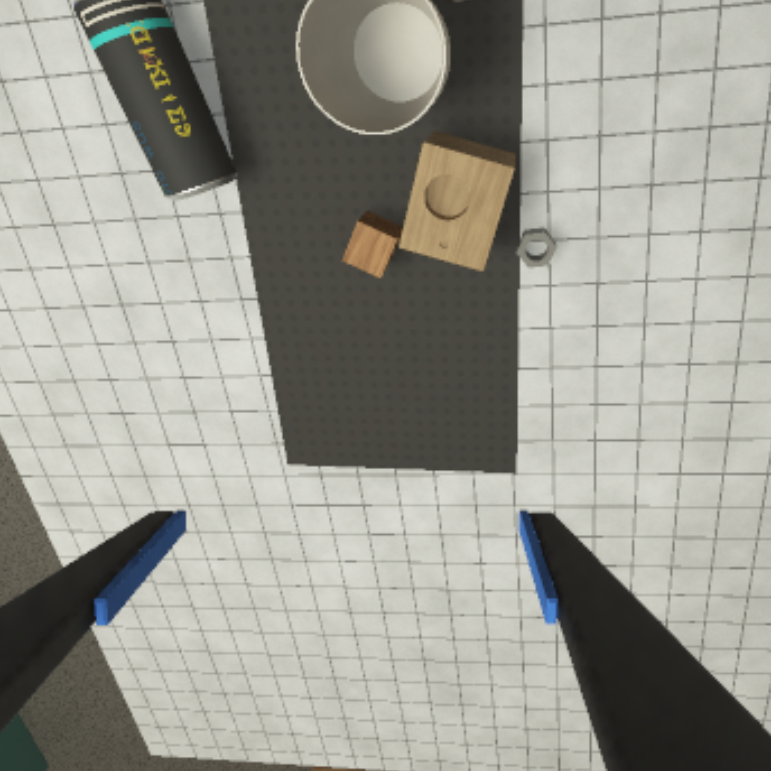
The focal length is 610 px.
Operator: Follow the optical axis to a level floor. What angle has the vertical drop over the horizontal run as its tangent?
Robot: 58 deg
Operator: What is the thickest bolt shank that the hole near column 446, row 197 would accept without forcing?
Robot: 3.0cm
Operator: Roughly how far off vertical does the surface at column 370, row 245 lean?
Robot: 90 deg
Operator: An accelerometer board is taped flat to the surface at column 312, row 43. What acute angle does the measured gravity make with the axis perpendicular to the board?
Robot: 87 deg
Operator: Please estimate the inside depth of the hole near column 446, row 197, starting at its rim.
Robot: 1.1cm
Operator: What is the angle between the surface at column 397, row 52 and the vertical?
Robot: 90 deg
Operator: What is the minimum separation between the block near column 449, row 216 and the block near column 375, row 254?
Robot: 0.6cm
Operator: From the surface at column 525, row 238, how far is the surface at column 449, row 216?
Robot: 6.6cm
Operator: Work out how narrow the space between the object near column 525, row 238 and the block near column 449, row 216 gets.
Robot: 2.1cm
